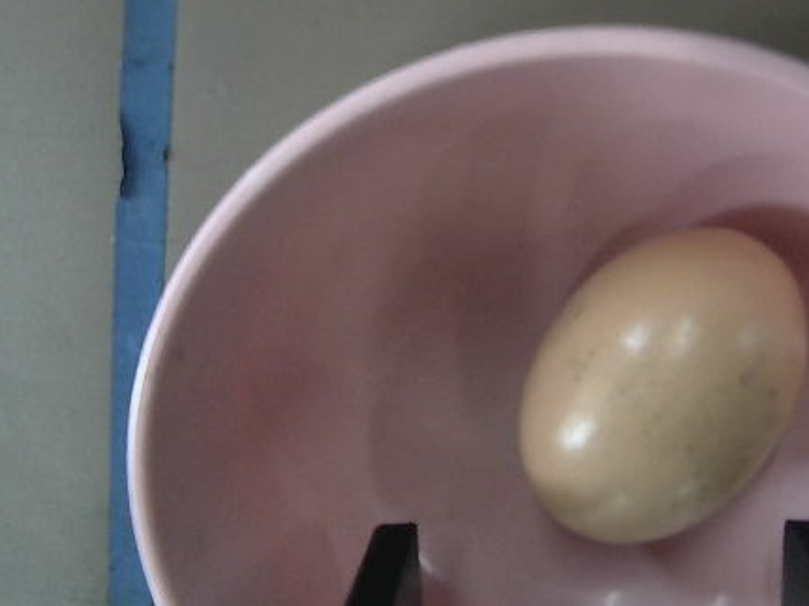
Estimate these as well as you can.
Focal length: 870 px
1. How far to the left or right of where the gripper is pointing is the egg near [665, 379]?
8 mm to the right.
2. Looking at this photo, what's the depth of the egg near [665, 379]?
134 mm.
